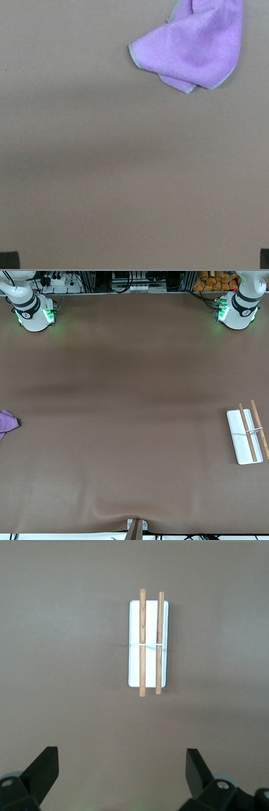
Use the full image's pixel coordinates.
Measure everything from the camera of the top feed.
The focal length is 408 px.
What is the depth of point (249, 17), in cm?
61.2
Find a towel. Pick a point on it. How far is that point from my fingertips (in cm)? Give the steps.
Where the fingertips would meet: pixel (142, 255), depth ≈ 16.4 cm
Towel: pixel (193, 32), depth ≈ 58.8 cm
Forward = object depth - fingertip depth = 58.8 - 16.4 = 42.4 cm
Right of the fingertips ≈ 4.6 cm
Down from the fingertips ≈ -16.8 cm
Distance = √(forward² + right² + down²) = √(42.4² + 4.6² + (-16.8)²) = 45.8 cm
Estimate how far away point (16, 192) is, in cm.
68.1
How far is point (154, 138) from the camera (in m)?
0.655
